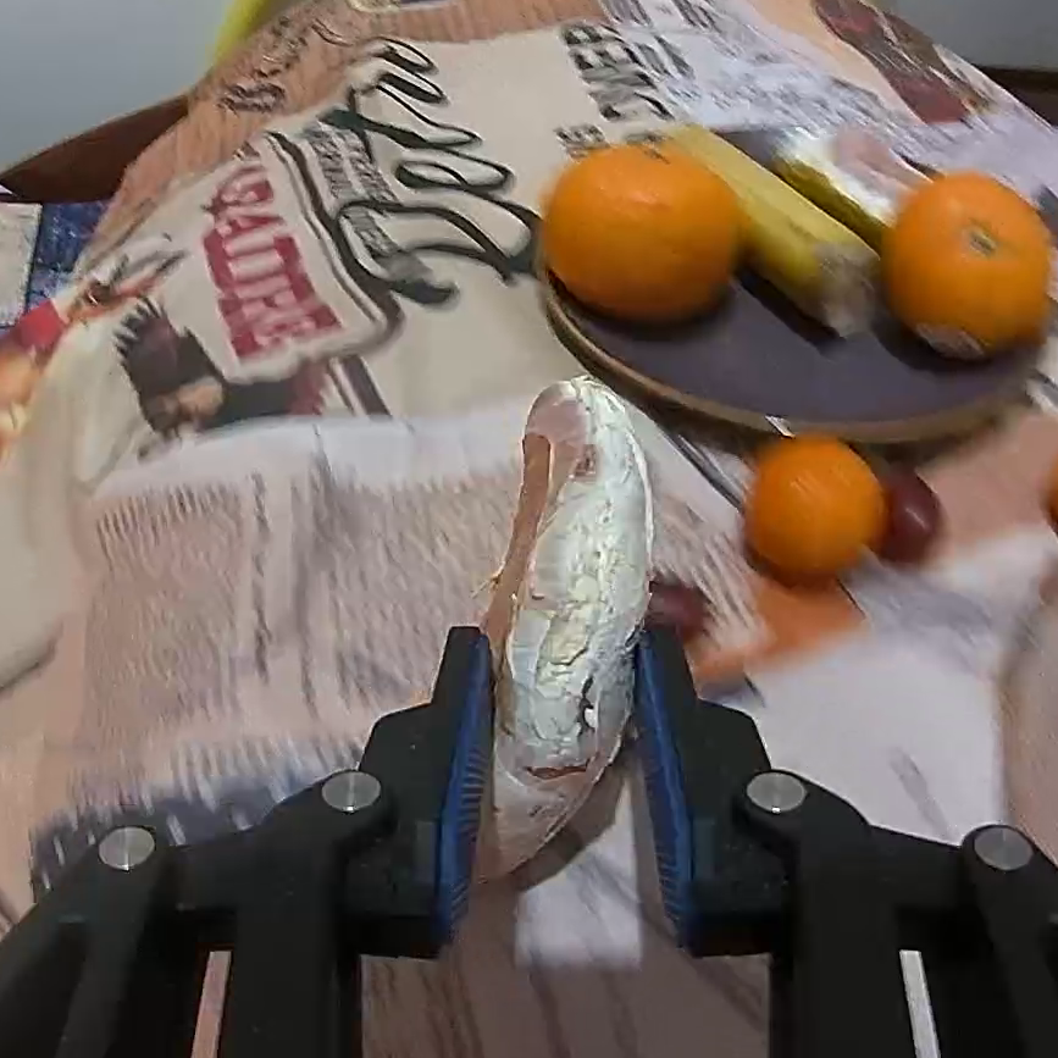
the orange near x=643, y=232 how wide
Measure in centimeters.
Maybe 6.2 cm.
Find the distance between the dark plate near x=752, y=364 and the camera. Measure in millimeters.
About 238 mm from the camera.
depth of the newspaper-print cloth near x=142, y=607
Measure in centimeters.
Its depth is about 18.0 cm.
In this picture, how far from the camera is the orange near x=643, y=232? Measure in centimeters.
21.9 cm.
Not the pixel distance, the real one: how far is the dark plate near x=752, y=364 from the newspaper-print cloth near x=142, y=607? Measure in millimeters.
approx 199 mm
